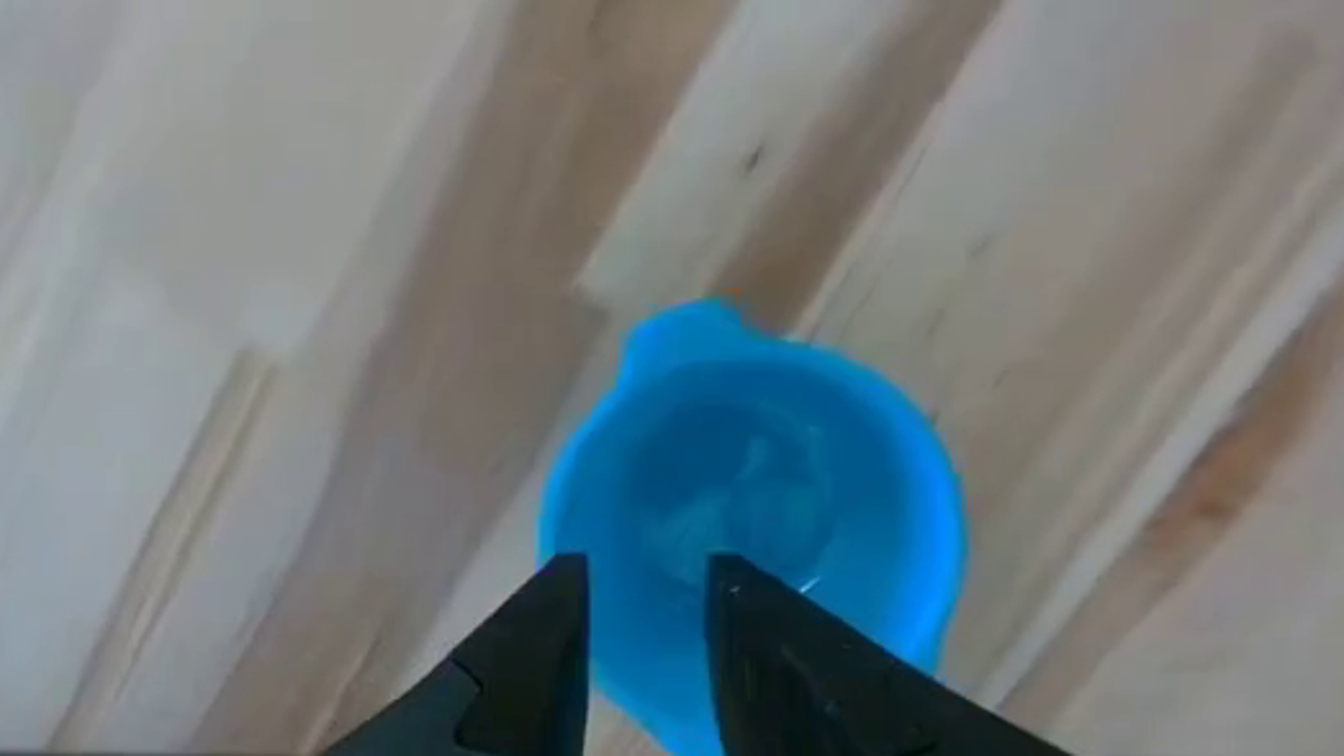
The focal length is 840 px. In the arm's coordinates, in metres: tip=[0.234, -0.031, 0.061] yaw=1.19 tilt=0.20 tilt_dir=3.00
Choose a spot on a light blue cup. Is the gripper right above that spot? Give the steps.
Light blue cup: pixel (761, 515)
Where the gripper would land: (646, 491)
Error right in the image ≈ 0.025 m
Error up in the image ≈ -0.005 m
Image right, in the arm's axes = (cos(yaw), sin(yaw)) = (cos(1.19), sin(1.19)) = (0.372, 0.928)
Image up, in the arm's axes = (-sin(yaw), cos(yaw)) = (-0.928, 0.372)
Move = error right · image right + error up · image up = 0.025 · (0.372, 0.928) + (-0.005) · (-0.928, 0.372) = (0.014, 0.021) m
Target = tip + move = (0.234, -0.031) + (0.014, 0.021) = (0.248, -0.010) m
Distance to move = √(0.014² + 0.021²) = 0.025 m
Lined up (within 0.02 m)? 0.025 ≥ 0.02, so no
